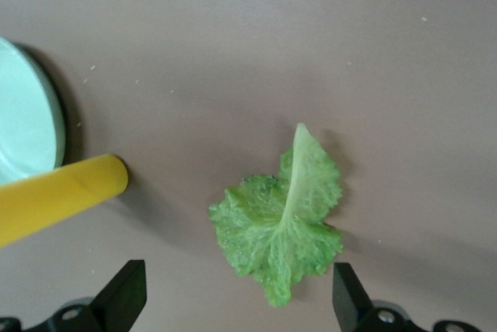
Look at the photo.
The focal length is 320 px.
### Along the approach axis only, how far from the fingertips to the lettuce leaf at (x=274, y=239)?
The lettuce leaf at (x=274, y=239) is 0.107 m ahead.

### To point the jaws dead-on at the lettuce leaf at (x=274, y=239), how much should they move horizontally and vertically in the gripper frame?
Go 0.021 m to the right and 0.028 m down.

